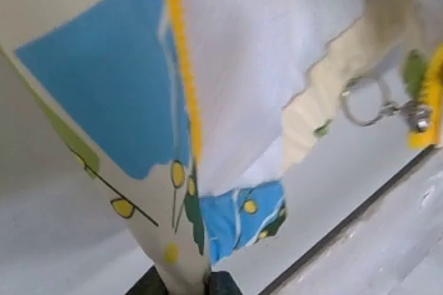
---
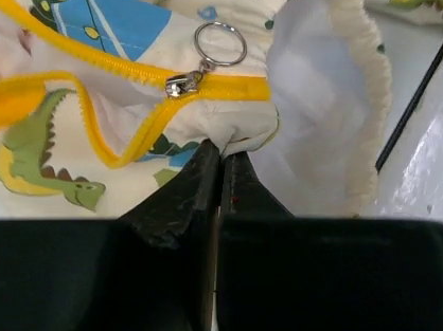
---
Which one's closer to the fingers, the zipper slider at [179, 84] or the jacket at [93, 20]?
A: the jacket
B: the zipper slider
B
